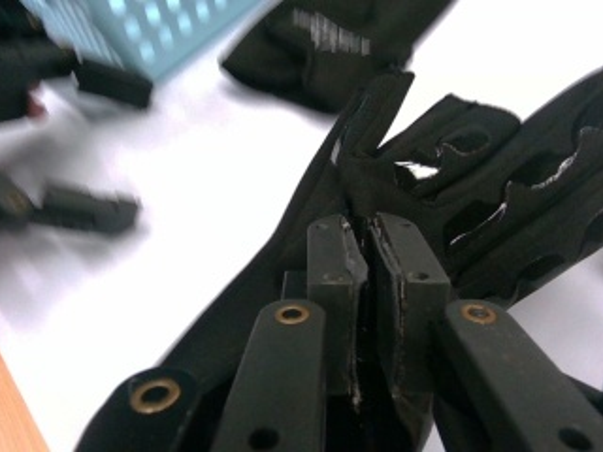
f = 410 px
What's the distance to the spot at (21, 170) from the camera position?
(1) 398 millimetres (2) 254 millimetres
2
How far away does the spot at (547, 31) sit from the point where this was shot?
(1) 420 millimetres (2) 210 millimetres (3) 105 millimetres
2
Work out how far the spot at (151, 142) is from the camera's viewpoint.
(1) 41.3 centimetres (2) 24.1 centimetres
2
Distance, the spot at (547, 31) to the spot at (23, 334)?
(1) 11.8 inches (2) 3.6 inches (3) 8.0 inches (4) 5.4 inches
1
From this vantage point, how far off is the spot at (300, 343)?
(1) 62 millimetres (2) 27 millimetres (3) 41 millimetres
1
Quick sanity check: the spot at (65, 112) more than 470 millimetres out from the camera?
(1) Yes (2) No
2
